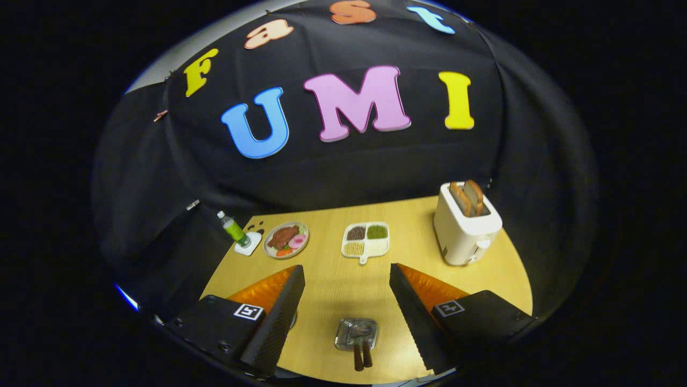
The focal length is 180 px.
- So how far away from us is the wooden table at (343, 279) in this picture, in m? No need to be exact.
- 0.47 meters
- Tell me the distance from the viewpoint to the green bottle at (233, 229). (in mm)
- 628 millimeters
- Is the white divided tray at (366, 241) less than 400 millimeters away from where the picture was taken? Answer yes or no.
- No
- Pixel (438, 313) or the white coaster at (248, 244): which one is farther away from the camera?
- The white coaster at (248, 244)
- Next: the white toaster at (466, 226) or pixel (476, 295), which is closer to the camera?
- Pixel (476, 295)
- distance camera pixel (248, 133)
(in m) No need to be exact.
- 0.63 meters
